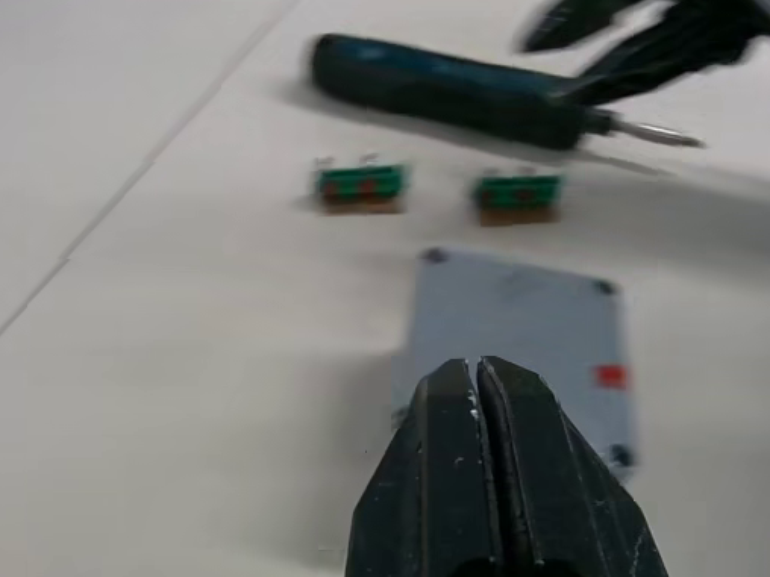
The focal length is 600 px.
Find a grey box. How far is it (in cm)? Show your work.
Position in the image: (544, 320)
Edges: (411, 326), (625, 382)
Apparent span = √((625 − 411)² + (382 − 326)²) = 221 px
True span ≈ 6.9 cm
Distance = focal length × true span ÷ apparent span = 600 × 6.9 ÷ 221 = 18.7 cm
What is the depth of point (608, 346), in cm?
19.4
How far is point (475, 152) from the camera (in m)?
0.341
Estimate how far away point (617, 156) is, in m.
0.354
